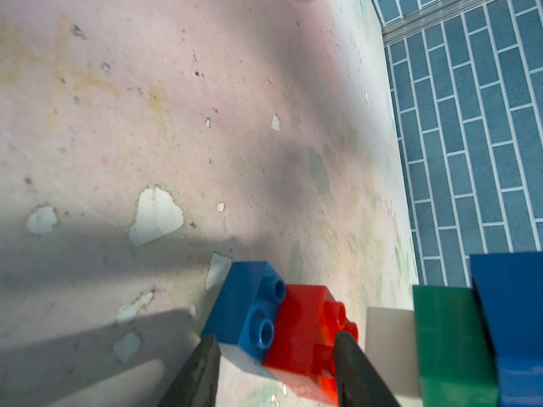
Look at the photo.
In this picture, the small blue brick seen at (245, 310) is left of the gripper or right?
left

